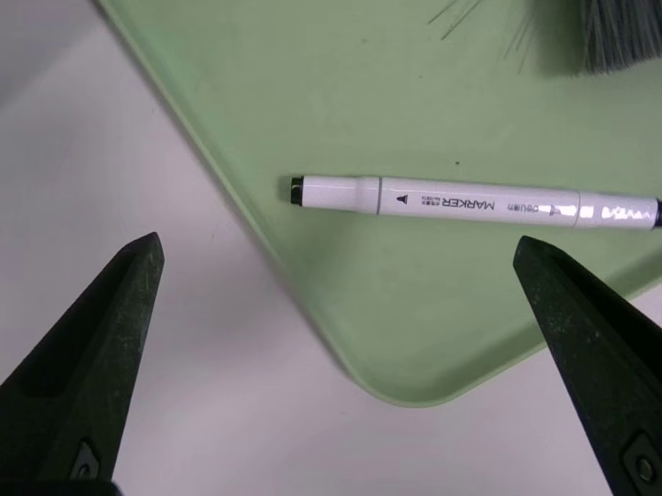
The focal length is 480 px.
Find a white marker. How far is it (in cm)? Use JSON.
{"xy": [477, 202], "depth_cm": 19.0}
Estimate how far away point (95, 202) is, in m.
0.224
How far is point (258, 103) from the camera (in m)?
0.206
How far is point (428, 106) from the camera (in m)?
0.200
